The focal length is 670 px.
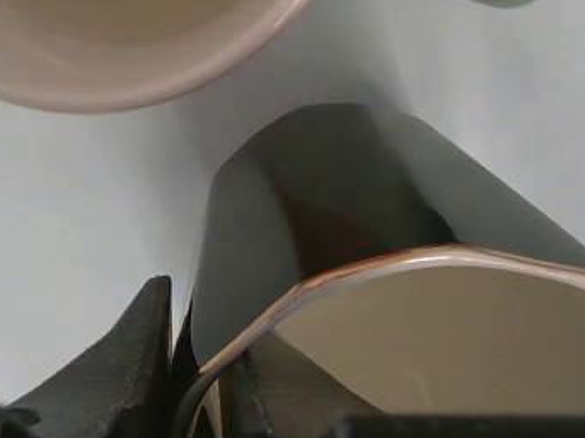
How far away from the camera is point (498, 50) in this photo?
0.195m

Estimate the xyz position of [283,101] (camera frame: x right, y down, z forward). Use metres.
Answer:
(-0.003, -0.034, 0.197)

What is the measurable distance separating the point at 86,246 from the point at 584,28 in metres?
0.160

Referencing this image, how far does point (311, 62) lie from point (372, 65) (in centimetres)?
1.7

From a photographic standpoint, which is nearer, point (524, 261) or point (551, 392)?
point (524, 261)

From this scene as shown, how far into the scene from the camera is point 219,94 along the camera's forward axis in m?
0.196

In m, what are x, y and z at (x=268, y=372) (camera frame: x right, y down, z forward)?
(-0.003, 0.021, 0.094)

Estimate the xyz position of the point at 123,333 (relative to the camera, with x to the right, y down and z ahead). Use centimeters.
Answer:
(-2.7, 1.9, 10.6)

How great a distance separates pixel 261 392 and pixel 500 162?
0.470 ft

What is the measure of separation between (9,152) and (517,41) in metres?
0.153

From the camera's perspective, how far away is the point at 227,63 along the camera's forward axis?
9.5cm

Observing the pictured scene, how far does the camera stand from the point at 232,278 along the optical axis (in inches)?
4.24

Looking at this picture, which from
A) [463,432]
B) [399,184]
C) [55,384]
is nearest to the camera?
[463,432]

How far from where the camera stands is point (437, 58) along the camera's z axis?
0.640ft

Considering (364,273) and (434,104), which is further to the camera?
(434,104)

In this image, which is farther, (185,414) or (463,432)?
(185,414)

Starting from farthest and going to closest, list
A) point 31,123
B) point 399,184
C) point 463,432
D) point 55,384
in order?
point 31,123, point 399,184, point 55,384, point 463,432

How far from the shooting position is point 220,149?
0.202 meters

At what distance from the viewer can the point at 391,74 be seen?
0.644 feet

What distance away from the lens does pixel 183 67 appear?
0.315 feet

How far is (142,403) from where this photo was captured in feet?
0.263

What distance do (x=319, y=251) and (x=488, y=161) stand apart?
0.123 m

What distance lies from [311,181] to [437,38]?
0.086m
